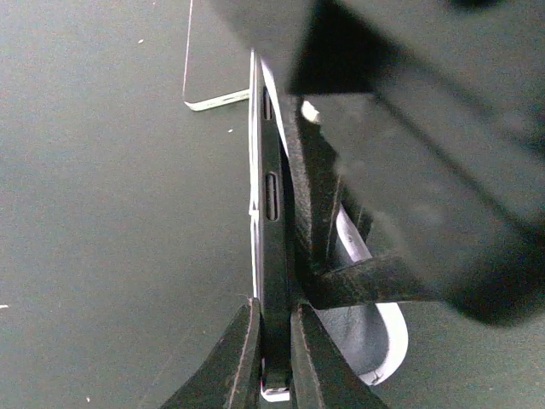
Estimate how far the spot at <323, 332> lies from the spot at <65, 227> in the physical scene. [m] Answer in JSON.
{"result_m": 0.231}
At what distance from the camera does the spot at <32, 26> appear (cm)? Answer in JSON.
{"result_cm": 36.7}
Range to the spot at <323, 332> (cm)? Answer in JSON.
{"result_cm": 7.5}
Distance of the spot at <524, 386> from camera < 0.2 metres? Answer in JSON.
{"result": true}
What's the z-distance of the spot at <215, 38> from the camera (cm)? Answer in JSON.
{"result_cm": 25.2}
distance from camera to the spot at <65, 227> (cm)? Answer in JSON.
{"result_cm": 23.9}
